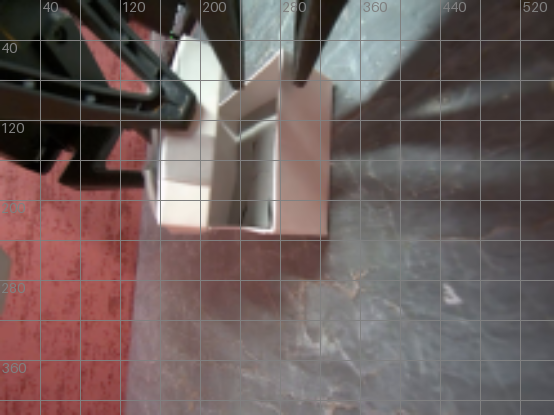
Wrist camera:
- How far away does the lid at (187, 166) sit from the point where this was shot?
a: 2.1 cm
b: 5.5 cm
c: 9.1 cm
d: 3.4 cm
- c
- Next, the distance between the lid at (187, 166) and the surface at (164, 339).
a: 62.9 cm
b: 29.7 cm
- b
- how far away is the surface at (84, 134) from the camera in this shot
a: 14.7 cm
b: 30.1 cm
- a
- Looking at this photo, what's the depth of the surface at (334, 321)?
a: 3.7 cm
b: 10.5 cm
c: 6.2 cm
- b
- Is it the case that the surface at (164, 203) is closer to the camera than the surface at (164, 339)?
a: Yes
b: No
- a
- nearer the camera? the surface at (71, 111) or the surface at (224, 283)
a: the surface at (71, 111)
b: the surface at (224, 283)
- a
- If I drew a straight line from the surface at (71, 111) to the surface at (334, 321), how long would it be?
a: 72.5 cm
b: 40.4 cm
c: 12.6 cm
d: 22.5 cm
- c
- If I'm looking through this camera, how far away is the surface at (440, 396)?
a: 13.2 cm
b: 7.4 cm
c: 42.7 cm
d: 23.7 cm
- b
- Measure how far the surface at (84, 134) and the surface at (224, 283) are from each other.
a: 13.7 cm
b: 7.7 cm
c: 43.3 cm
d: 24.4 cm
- a
